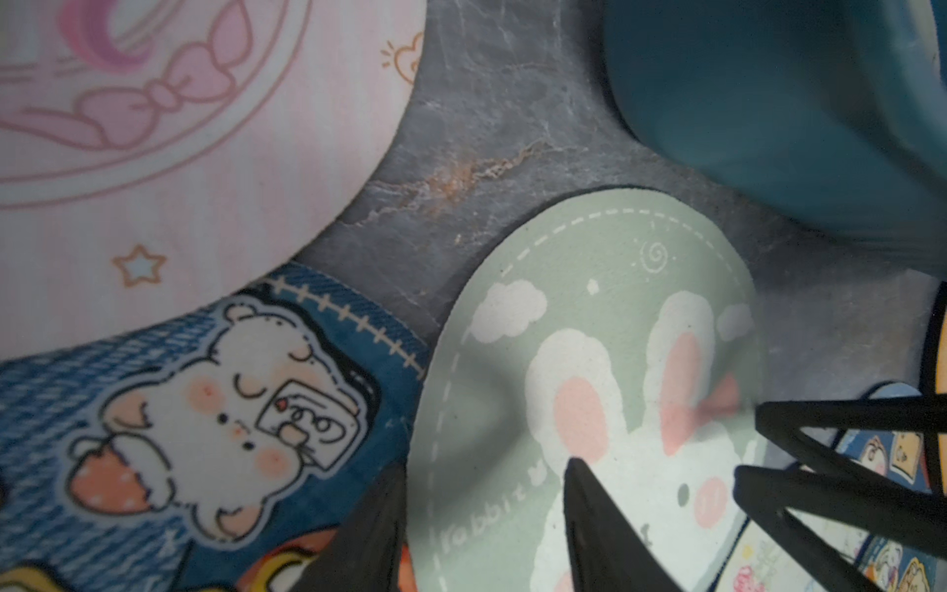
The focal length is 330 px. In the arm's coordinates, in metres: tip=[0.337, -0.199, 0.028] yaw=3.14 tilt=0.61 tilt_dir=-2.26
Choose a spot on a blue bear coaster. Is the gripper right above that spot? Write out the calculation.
Blue bear coaster: at (205, 409)
Spot straight below the gripper: (463, 462)
Error right in the image: about -0.066 m
Error up in the image: about 0.024 m
Image right, in the arm's axes = (cos(yaw), sin(yaw)) = (cos(3.14), sin(3.14)) = (-1.000, 0.002)
Image up, in the arm's axes = (-sin(yaw), cos(yaw)) = (-0.002, -1.000)
Move = error right * image right + error up * image up = -0.066 * (-1.000, 0.002) + 0.024 * (-0.002, -1.000) = (0.066, -0.024) m
New position = tip + move = (0.337, -0.199) + (0.066, -0.024) = (0.403, -0.223) m
Length of the move = sqrt(0.066^2 + (-0.024)^2) = 0.070 m
Lined up (within 0.02 m)? 0.070 >= 0.02, so no
